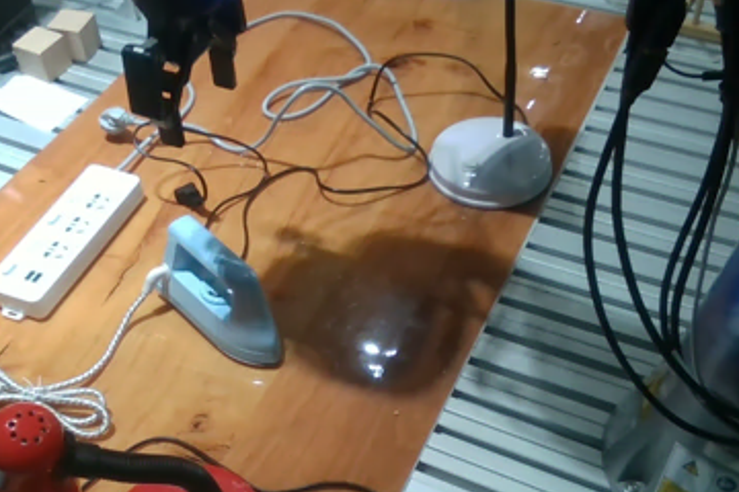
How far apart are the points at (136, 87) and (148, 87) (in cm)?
1.2
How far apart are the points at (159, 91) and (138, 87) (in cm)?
1.6
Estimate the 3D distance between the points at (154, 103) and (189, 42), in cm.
5.8
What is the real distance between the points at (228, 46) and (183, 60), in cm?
7.7
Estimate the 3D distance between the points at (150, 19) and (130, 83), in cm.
5.1
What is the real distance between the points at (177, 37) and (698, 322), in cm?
45.7
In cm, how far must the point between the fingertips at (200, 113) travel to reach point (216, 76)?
4.5
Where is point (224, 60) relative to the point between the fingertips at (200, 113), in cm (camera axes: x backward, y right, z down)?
-0.1, 2.2, -4.8
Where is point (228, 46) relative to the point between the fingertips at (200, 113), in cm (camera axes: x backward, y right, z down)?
1.5, 2.7, -5.6
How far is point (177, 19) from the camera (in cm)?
74.1
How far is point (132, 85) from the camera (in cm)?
74.6
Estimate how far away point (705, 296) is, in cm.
70.2
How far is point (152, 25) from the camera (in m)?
0.738
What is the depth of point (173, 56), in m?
0.757
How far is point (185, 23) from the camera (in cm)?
75.5
